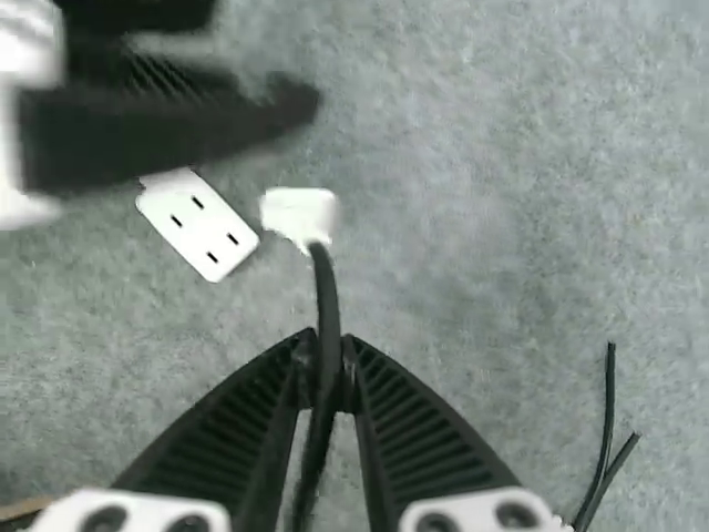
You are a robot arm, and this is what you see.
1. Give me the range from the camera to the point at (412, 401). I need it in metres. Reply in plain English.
In camera coordinates, the point at (412, 401) has a depth of 0.106 m.
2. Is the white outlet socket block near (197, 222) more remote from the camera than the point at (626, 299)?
no
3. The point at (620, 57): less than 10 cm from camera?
no
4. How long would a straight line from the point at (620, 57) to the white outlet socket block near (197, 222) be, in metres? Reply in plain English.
The actual distance between the point at (620, 57) and the white outlet socket block near (197, 222) is close to 0.250 m.
